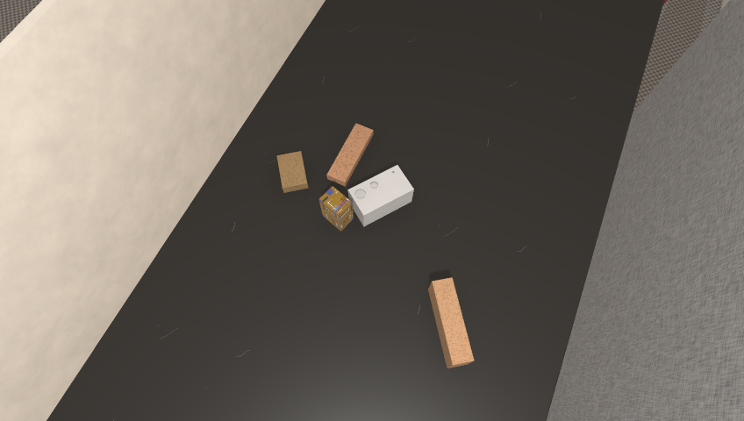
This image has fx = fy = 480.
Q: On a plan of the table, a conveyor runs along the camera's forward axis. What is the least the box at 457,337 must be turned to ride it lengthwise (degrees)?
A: 12
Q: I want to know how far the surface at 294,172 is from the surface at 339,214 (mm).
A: 147
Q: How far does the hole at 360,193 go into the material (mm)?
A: 4
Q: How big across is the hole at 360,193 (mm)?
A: 19
